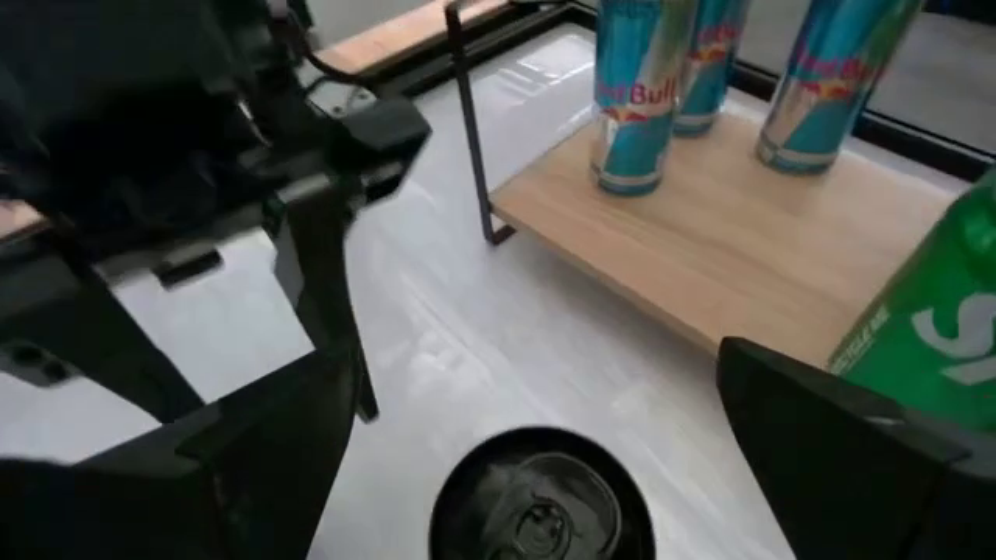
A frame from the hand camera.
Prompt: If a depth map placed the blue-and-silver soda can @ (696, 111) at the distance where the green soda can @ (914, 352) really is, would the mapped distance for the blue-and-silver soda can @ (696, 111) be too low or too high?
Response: Too low.

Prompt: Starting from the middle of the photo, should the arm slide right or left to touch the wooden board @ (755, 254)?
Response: Right.

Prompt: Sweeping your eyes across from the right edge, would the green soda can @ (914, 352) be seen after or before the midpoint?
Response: Before.

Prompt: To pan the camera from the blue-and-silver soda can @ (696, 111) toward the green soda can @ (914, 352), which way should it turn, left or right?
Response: Right.

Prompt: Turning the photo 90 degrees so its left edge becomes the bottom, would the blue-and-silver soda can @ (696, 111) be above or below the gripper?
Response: Above.

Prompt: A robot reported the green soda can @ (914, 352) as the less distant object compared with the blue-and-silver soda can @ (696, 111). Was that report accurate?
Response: Yes.

